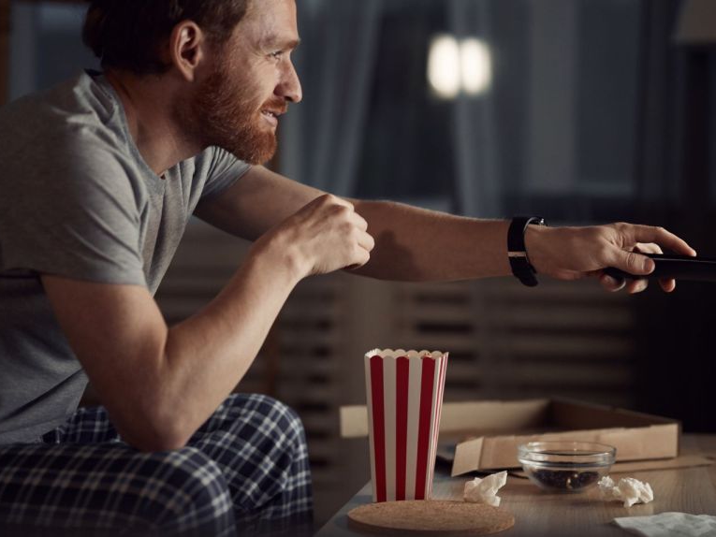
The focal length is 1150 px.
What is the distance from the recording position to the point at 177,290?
310 centimetres

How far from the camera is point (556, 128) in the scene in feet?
9.56

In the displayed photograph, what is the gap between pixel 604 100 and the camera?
2880 mm

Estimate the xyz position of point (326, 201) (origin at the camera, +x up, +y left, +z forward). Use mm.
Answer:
(74, 35, 1277)

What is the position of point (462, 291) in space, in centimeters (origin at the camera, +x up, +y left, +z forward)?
(-6, -27, 293)

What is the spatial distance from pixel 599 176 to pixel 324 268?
1793 mm

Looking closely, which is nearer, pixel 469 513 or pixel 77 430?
pixel 469 513

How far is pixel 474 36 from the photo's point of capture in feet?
9.58

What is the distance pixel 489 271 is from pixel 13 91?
2.10 metres

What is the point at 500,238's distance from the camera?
5.02ft

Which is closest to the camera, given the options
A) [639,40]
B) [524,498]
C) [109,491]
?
[109,491]

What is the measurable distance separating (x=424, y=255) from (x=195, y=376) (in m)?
0.57

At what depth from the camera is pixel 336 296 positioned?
3.00 metres

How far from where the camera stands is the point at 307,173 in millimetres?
3054

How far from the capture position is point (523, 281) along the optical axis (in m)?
1.54

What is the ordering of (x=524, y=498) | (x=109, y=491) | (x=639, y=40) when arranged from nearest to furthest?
(x=109, y=491), (x=524, y=498), (x=639, y=40)

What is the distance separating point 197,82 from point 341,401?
1.73 meters

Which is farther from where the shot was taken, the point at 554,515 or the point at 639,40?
the point at 639,40

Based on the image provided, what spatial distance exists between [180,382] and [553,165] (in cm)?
199

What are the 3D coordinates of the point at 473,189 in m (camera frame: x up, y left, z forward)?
(0.20, -0.29, 2.93)

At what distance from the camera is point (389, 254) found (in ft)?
5.27

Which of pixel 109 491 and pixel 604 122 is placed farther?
pixel 604 122

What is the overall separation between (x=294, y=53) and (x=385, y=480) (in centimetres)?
195
